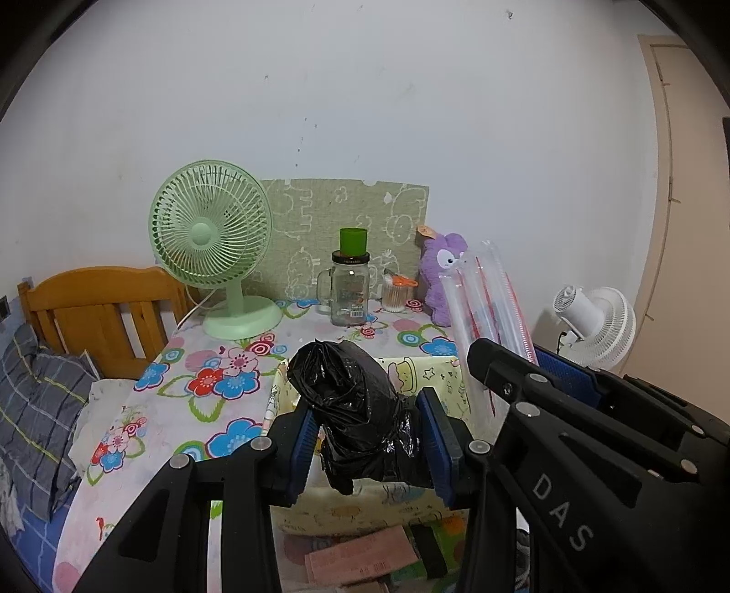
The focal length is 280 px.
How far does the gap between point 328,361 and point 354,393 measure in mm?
14

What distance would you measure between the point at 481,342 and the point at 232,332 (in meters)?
0.481

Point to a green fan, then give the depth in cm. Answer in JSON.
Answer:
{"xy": [210, 237], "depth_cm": 36.1}

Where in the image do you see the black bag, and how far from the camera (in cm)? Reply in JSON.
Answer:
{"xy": [351, 402], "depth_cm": 8.9}

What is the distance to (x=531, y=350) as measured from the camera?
0.115 meters

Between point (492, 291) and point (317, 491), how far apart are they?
0.159 metres

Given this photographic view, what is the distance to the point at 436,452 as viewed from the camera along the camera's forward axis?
0.246ft

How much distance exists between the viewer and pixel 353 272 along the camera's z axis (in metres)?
0.515

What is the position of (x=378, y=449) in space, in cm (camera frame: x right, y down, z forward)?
(0.4, 4.7, 9.2)

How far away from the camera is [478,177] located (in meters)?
0.592

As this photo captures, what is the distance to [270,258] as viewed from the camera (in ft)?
2.028

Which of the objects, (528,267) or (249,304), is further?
(528,267)

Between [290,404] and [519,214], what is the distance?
0.722 metres

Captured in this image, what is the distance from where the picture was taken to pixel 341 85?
454mm

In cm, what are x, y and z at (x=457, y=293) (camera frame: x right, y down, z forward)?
(5.1, -1.4, 15.4)

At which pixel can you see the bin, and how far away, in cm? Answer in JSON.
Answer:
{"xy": [413, 374], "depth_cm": 30.1}

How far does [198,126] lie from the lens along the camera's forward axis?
43.8 cm

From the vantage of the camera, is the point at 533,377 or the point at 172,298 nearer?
the point at 533,377

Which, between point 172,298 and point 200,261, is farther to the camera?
point 172,298

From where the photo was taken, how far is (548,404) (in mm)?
67
